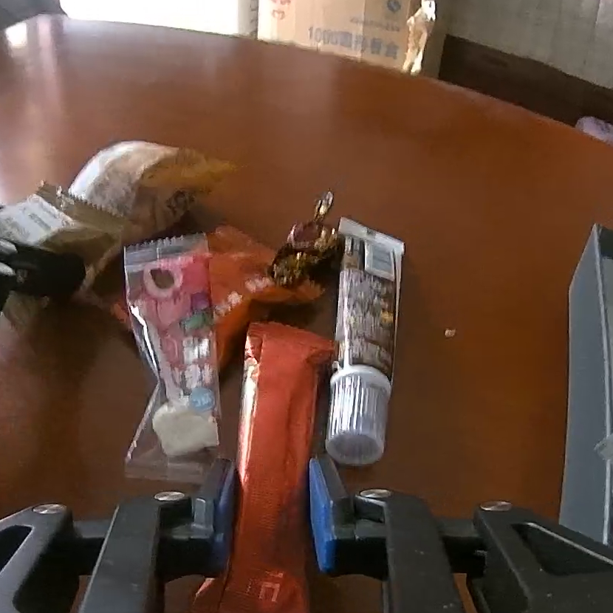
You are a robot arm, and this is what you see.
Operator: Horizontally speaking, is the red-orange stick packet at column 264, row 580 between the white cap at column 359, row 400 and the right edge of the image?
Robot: no
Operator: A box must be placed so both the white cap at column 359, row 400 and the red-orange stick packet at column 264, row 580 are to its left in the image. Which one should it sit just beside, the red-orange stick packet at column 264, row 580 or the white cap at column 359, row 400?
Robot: the white cap
